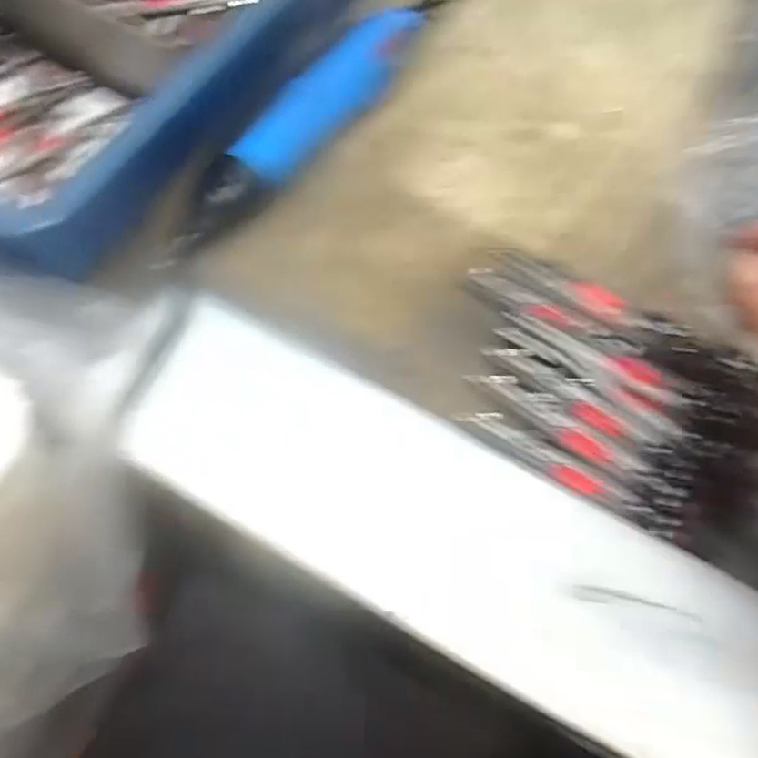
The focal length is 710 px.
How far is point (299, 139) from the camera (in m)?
0.408
